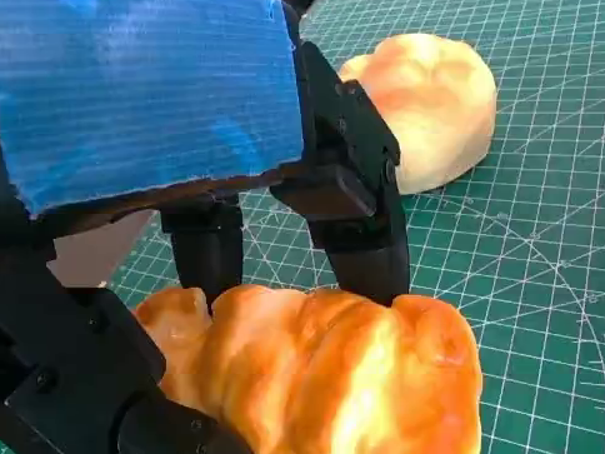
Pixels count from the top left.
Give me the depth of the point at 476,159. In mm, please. The depth is 212 millimeters.
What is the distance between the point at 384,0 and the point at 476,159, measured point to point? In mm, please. It comes to 198 millimeters.
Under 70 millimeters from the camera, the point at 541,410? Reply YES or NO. NO
